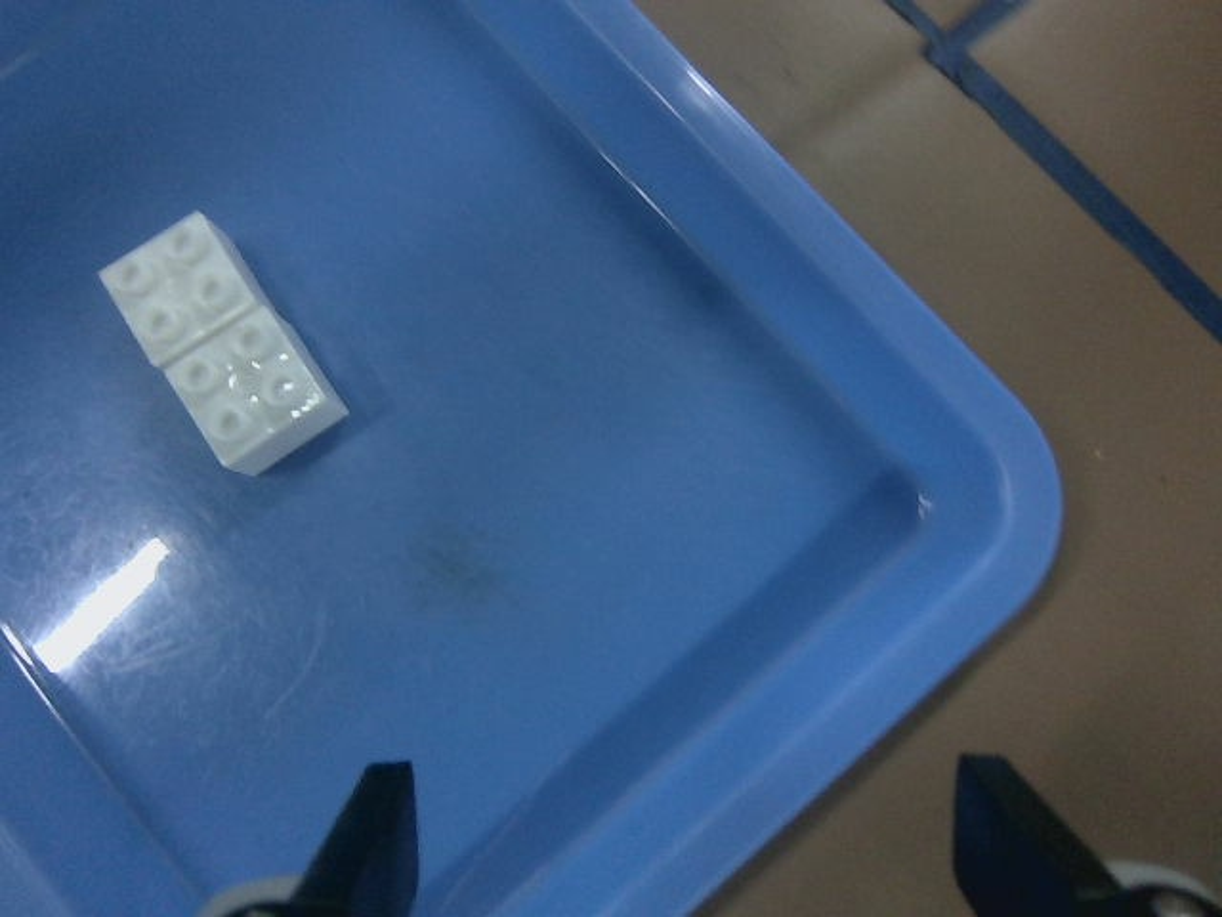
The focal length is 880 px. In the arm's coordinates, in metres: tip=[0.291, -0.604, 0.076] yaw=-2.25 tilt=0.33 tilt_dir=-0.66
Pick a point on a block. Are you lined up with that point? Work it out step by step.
Block: pixel (239, 367)
Going straight down, the gripper lands at: (665, 748)
Offset right in the picture ≈ -0.112 m
Offset up in the picture ≈ 0.100 m
Picture right, in the arm's axes = (cos(yaw), sin(yaw)) = (cos(-2.25), sin(-2.25)) = (-0.628, -0.778)
Picture up, in the arm's axes = (-sin(yaw), cos(yaw)) = (0.778, -0.628)
Move = offset right * picture right + offset up * picture up = -0.112 * (-0.628, -0.778) + 0.100 * (0.778, -0.628) = (0.148, 0.024) m
New position = tip + move = (0.291, -0.604) + (0.148, 0.024) = (0.439, -0.580) m
Distance to move = sqrt(0.148^2 + 0.024^2) = 0.150 m
Lined up (within 0.02 m)? 0.150 >= 0.02, so no
